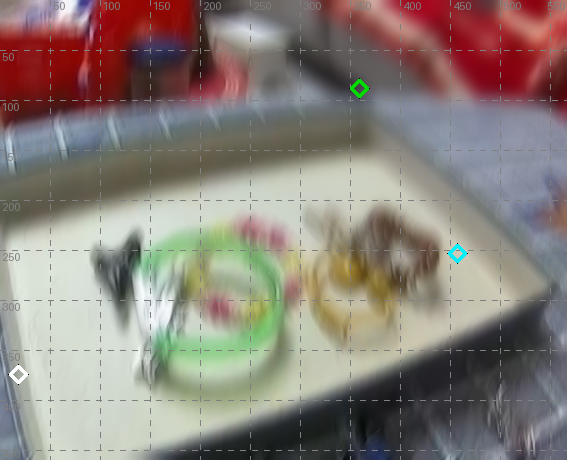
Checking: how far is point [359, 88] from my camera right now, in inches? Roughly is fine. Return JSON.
{"answer_in": 71}
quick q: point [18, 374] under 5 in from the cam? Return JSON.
{"answer": false}
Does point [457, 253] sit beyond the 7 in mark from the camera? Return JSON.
{"answer": true}
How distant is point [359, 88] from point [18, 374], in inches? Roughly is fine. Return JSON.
{"answer_in": 69}
